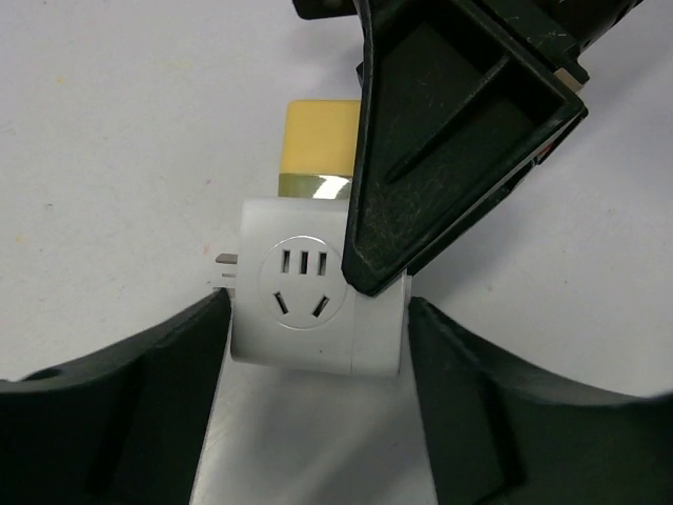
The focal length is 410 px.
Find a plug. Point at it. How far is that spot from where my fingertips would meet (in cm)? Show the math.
Where the fingertips would meet: at (318, 304), depth: about 14.9 cm
Plug: at (300, 318), depth: about 13.5 cm
Forward = object depth - fingertip depth = 13.5 - 14.9 = -1.4 cm
Right of the fingertips: about -0.5 cm
Down from the fingertips: about 0.3 cm
Straight-line distance = sqrt(forward^2 + right^2 + down^2) = sqrt((-1.4)^2 + (-0.5)^2 + 0.3^2) = 1.5 cm
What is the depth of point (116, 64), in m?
0.26
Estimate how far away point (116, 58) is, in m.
0.26
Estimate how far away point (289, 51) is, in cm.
28.2
